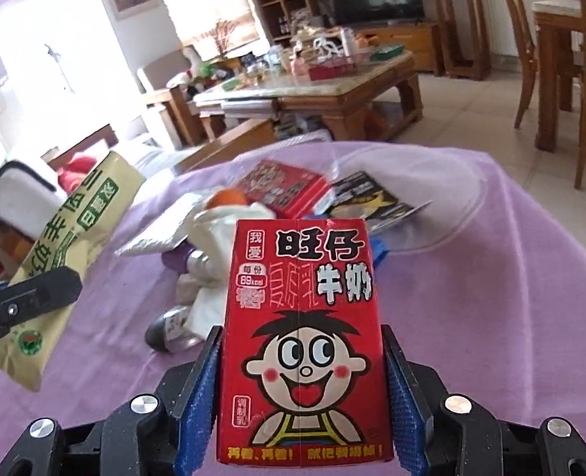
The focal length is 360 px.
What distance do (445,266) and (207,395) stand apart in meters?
0.202

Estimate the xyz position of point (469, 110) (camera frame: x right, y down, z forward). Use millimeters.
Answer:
(1197, -879, 2117)

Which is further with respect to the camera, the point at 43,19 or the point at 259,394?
the point at 43,19

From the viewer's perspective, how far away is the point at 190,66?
3299 mm

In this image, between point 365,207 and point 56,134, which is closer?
point 365,207

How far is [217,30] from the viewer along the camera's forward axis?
344.1cm

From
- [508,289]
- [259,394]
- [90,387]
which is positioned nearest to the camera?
[259,394]

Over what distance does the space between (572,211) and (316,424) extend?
1.625 m

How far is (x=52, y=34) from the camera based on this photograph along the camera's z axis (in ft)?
7.809

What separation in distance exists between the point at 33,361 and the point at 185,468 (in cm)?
11.8

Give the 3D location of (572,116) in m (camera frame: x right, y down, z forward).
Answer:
(1.853, -0.830, 1.740)

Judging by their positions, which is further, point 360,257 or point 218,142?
point 218,142

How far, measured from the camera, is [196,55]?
10.736 ft

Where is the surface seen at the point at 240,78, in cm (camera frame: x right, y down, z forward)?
(-38.3, -117.0, 242.5)

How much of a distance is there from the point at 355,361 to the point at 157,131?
3.407m

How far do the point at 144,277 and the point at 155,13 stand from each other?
379.6 cm

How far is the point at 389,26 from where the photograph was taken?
2902 millimetres

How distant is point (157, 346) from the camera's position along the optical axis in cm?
25.3

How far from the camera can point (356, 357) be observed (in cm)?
10.0

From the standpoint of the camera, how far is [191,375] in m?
0.089

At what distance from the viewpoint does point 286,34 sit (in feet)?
12.817

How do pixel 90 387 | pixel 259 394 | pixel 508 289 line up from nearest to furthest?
pixel 259 394, pixel 508 289, pixel 90 387

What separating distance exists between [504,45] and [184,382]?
355.9cm
